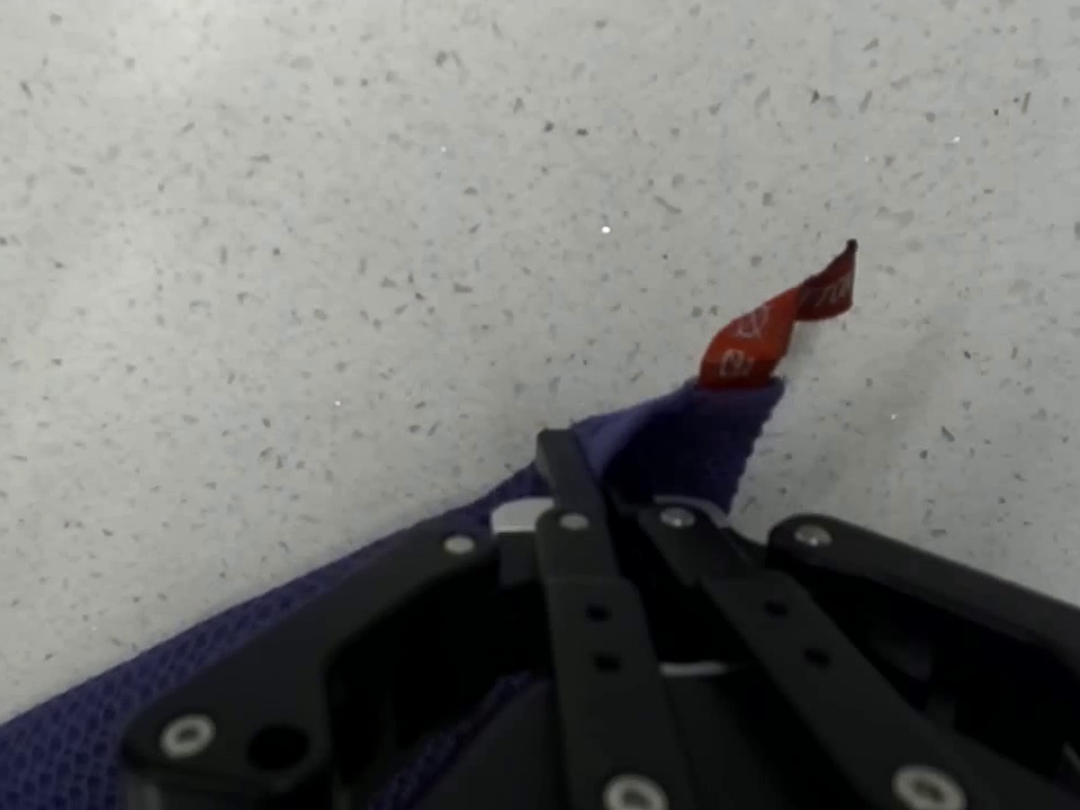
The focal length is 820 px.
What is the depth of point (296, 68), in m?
0.164
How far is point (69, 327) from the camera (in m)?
0.182
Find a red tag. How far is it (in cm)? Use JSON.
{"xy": [745, 352], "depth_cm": 17.7}
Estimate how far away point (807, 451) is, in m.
0.186
